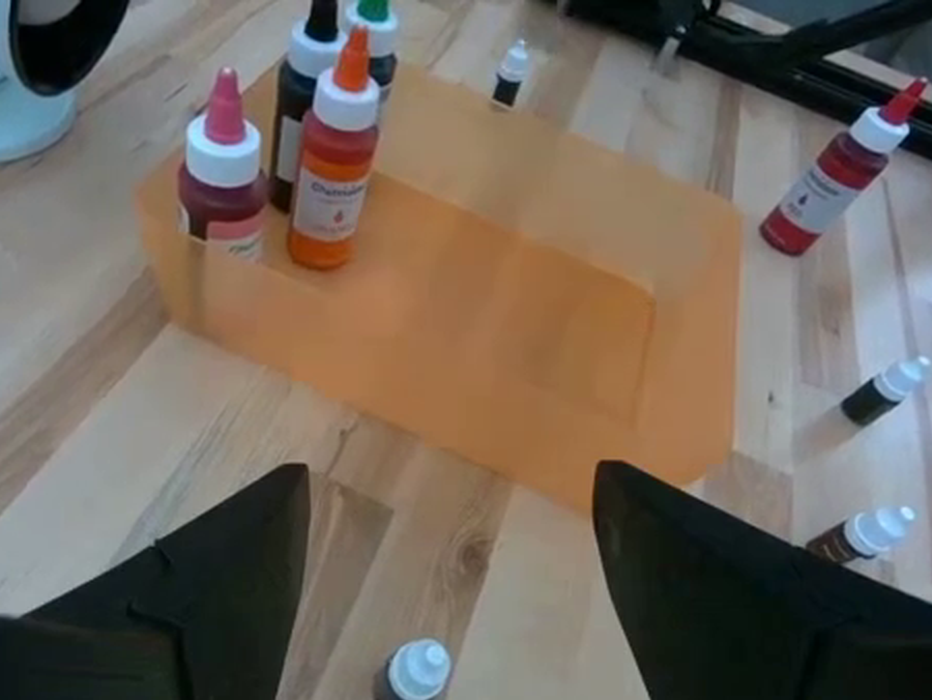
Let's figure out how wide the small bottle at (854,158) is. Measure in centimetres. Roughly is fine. 3
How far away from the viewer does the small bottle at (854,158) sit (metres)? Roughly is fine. 0.41
